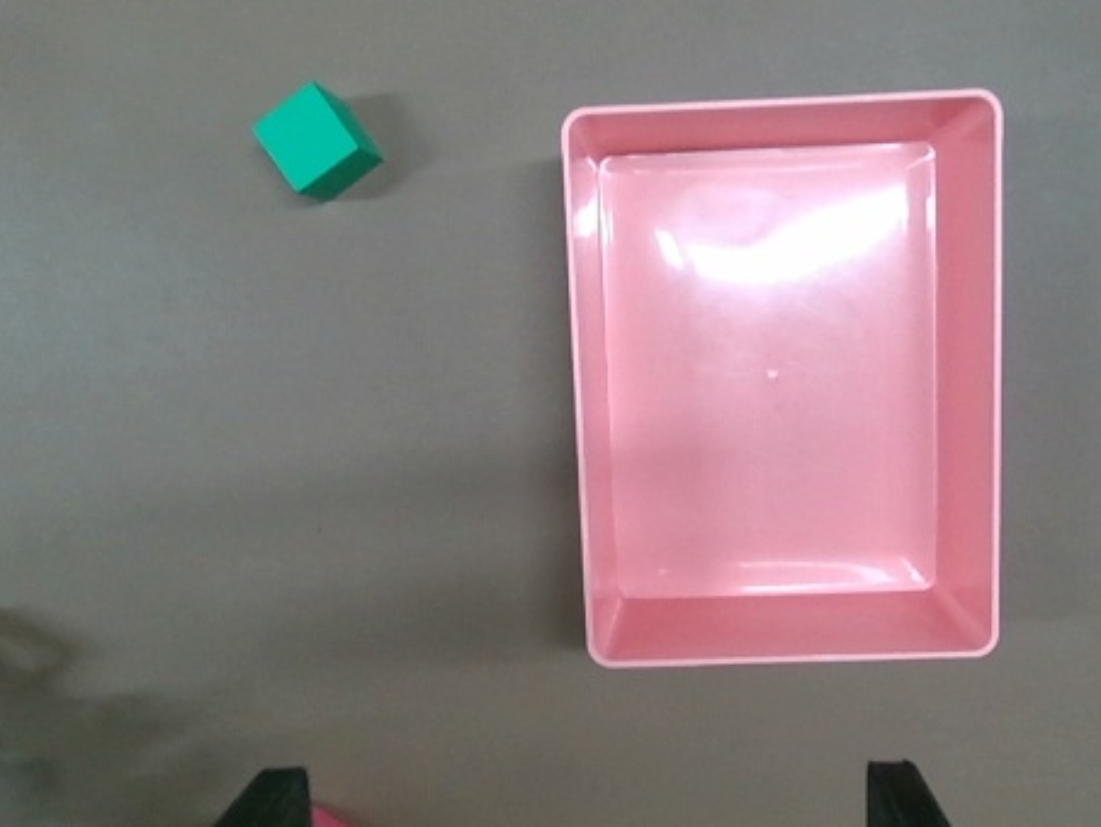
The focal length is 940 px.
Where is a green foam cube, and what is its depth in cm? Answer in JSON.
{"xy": [314, 139], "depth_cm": 57.1}
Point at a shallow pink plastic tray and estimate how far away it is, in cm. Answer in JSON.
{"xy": [788, 261], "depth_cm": 61.8}
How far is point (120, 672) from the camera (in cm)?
68.0
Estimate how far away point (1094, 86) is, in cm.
59.5
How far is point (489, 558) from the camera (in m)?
0.656
